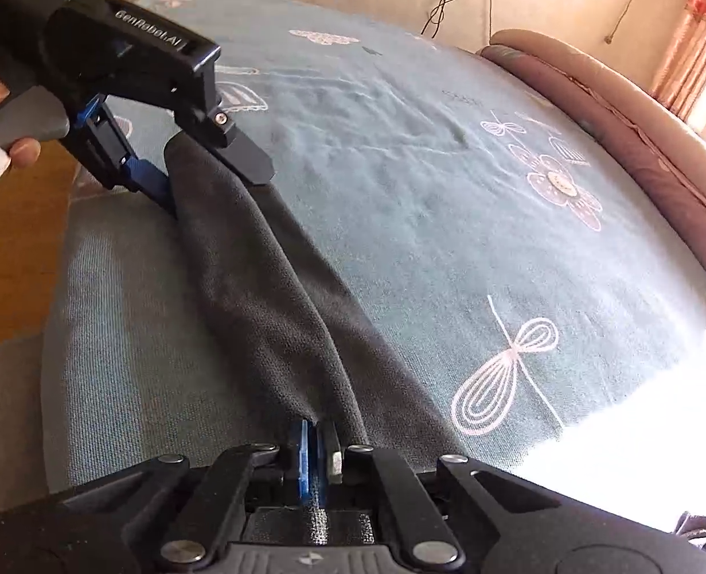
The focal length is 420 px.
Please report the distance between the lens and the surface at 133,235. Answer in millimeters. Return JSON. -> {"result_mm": 237}
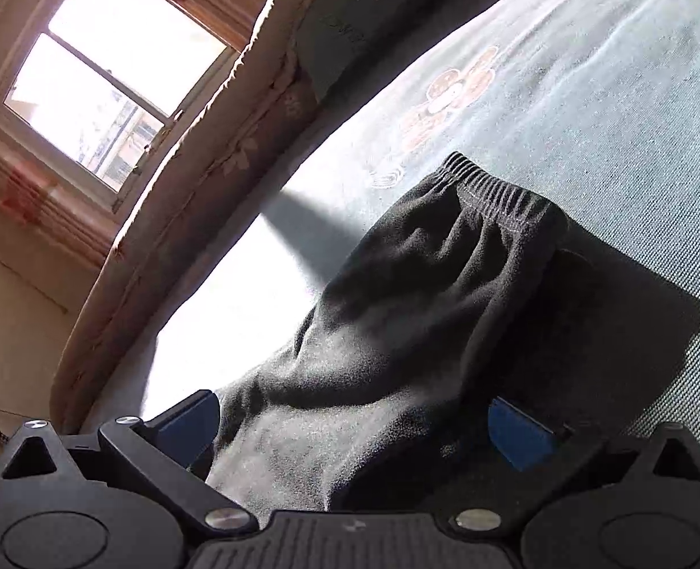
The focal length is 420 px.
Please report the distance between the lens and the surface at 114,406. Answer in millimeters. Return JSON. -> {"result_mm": 831}
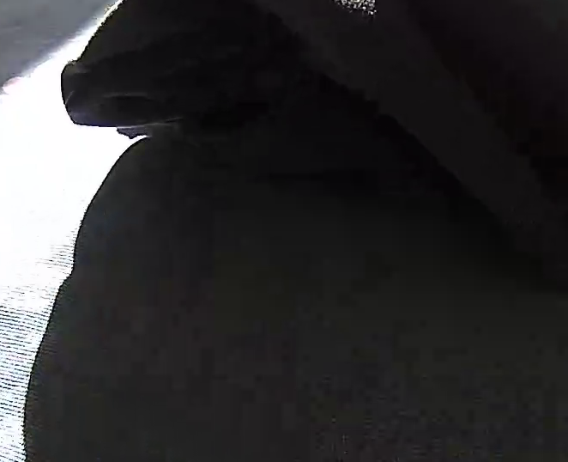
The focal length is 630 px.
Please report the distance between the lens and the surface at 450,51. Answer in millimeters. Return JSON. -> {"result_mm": 177}
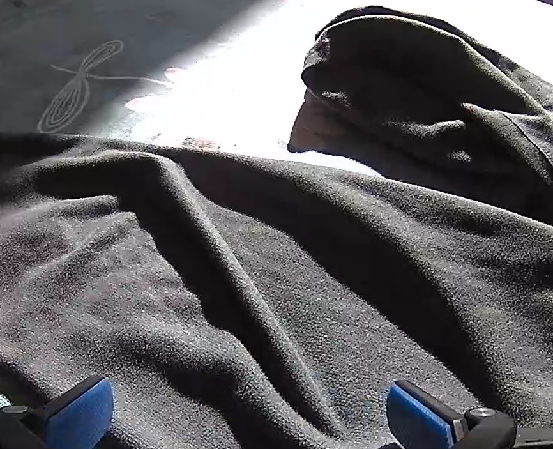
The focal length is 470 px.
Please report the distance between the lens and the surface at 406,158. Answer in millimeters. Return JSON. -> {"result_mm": 253}
